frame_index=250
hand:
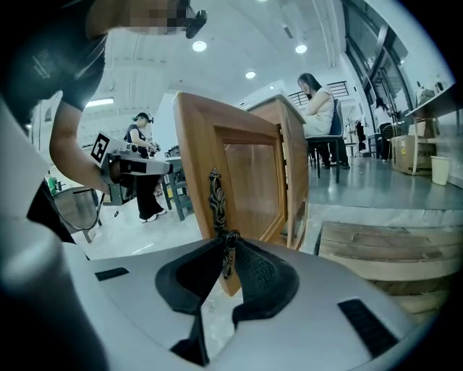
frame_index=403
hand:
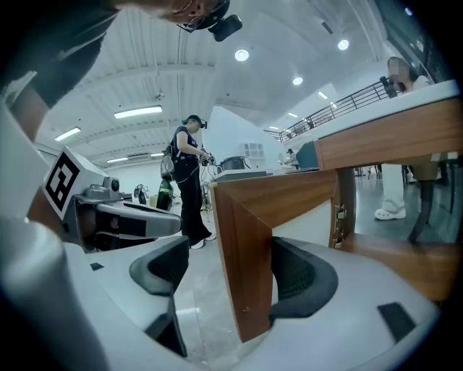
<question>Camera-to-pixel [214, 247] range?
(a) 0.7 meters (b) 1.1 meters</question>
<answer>(b)</answer>
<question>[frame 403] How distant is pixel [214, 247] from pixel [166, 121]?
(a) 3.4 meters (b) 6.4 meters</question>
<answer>(a)</answer>
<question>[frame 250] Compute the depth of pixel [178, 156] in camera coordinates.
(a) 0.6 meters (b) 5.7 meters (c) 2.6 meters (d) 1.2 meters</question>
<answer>(c)</answer>
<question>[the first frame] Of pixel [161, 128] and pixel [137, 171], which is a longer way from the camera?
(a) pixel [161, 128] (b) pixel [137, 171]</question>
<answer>(a)</answer>
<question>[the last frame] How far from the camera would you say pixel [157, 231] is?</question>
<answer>0.1 meters</answer>
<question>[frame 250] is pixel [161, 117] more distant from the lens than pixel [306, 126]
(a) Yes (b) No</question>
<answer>(a)</answer>
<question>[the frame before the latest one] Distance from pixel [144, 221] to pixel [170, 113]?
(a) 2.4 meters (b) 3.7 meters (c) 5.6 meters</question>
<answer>(b)</answer>
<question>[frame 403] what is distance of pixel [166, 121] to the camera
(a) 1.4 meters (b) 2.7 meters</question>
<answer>(b)</answer>
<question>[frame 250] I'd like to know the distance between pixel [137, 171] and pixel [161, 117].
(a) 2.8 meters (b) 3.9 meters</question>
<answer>(b)</answer>
